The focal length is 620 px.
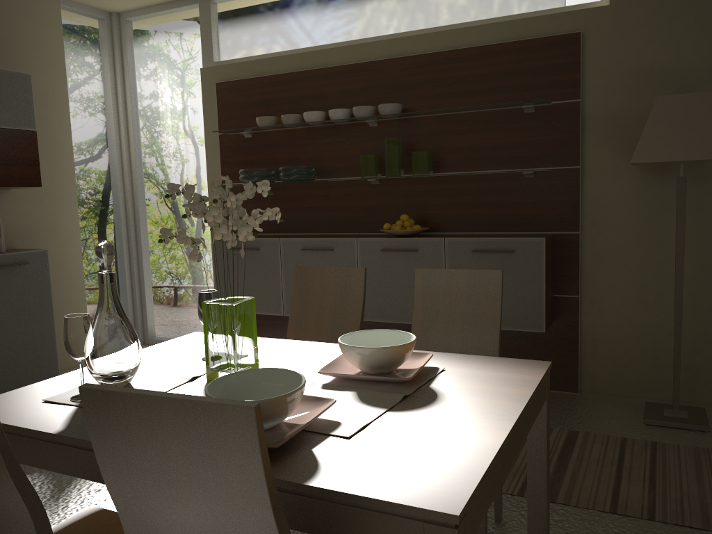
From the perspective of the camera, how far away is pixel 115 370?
175 cm

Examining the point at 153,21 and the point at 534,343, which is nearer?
the point at 534,343

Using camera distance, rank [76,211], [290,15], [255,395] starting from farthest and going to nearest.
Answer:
[76,211] → [290,15] → [255,395]

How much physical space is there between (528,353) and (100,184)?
3.85m

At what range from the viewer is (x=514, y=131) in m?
3.96

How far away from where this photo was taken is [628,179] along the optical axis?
147 inches

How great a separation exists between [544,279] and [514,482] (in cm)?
130

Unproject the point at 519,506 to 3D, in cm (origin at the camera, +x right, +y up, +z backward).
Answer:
(69, -101, -259)

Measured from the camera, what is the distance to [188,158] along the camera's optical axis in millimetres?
5338

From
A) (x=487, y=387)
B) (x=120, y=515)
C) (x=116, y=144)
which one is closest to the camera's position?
(x=120, y=515)

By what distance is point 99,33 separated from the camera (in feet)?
17.6

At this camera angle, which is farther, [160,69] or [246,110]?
[160,69]

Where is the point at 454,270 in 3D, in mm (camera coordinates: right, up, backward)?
(394, -13, -2469)

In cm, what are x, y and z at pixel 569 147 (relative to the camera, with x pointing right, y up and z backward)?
(133, 74, -382)

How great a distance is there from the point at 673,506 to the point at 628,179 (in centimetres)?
196

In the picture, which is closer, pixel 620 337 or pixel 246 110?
pixel 620 337

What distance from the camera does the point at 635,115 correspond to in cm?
368

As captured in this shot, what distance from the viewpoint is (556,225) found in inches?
154

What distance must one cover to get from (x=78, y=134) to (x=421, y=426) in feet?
15.6

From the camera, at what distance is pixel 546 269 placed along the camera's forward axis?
12.1 ft

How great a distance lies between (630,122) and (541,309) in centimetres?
124

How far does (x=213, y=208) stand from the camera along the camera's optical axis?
166 centimetres

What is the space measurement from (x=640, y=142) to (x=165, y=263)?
405 cm
